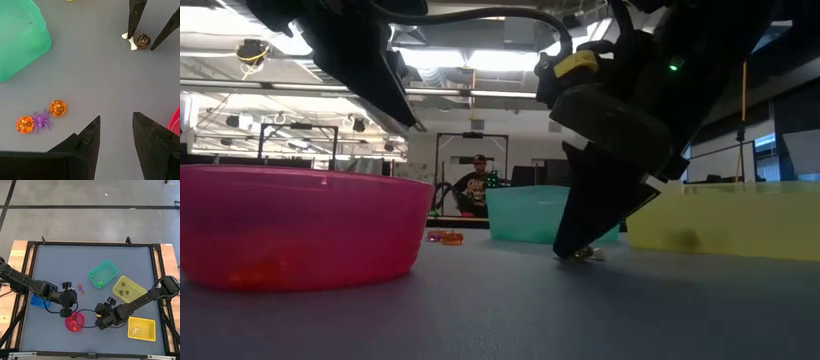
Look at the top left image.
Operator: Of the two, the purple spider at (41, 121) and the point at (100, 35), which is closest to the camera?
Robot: the purple spider at (41, 121)
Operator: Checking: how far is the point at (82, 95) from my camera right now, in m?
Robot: around 0.233 m
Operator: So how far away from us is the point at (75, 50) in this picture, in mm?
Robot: around 260 mm
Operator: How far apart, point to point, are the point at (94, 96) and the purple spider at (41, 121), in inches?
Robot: around 3.2 in
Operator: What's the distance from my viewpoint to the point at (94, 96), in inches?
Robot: around 9.1 in
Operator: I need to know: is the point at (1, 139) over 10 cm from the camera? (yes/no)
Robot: yes
